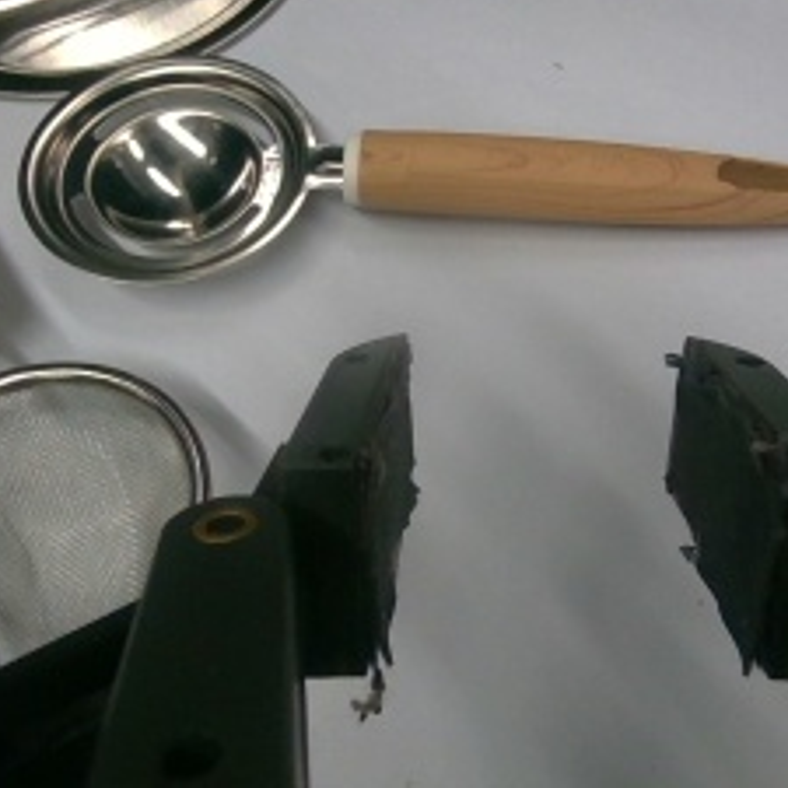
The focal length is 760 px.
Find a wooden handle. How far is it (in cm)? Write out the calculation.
Location: (492, 176)
Endpoints: (582, 222), (587, 142)
Span in the image = √((587 - 582)² + (222 - 142)²) = 80 px
Physical span ≈ 2.0 cm
Depth = focal length × physical span / span in the image = 760 × 2.0 / 80 = 19.0 cm
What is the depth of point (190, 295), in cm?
19.3
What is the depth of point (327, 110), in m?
0.22
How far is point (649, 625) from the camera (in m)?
0.16
